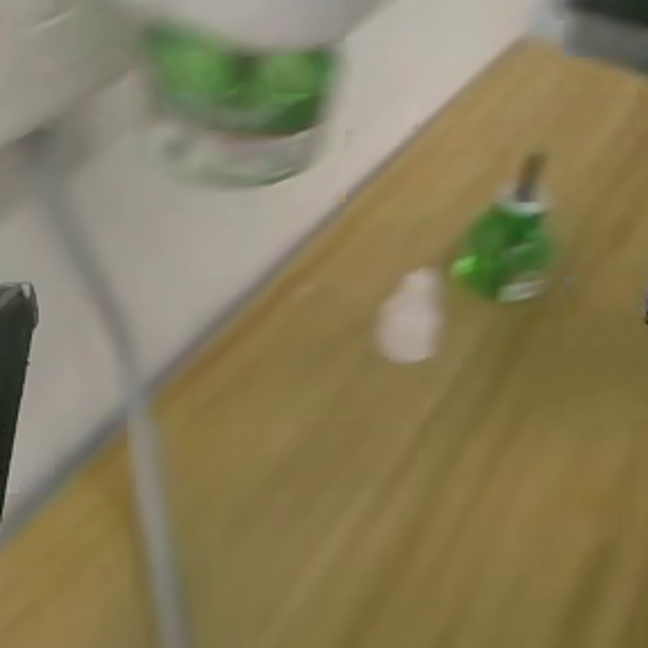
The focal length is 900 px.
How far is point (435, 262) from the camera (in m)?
0.457
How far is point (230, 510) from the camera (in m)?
0.337
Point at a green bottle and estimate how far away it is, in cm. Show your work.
Position in the image: (503, 262)
Endpoints: (488, 212), (554, 247)
Size in the image = √((554 - 488)² + (247 - 212)²) = 75 px
Actual size ≈ 3.7 cm
Distance = focal length × actual size / size in the image = 900 × 3.7 / 75 = 44.4 cm
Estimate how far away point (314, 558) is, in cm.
32.2
